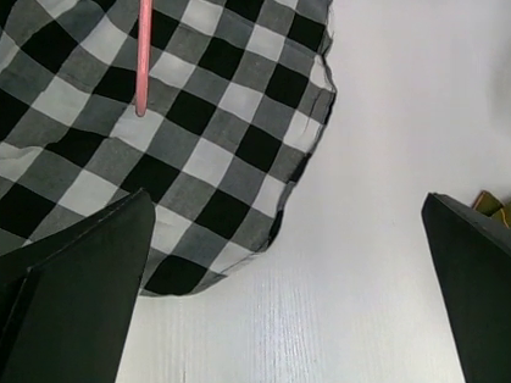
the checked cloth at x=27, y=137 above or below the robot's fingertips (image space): above
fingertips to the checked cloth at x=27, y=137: 368 mm
